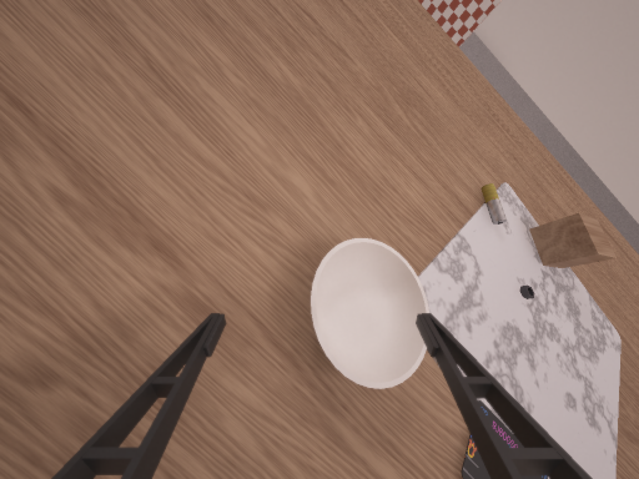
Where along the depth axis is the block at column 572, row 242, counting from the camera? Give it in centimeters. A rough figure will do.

Maybe 29 centimeters.

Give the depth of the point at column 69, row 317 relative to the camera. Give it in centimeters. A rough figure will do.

Looks like 11 centimeters.

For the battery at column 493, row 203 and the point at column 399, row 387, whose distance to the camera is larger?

Looks like the battery at column 493, row 203.

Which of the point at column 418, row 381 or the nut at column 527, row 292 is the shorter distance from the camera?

Going with the point at column 418, row 381.

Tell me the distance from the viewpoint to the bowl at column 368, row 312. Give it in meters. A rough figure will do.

Estimated at 0.17 meters.

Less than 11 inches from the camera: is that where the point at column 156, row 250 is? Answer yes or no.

yes

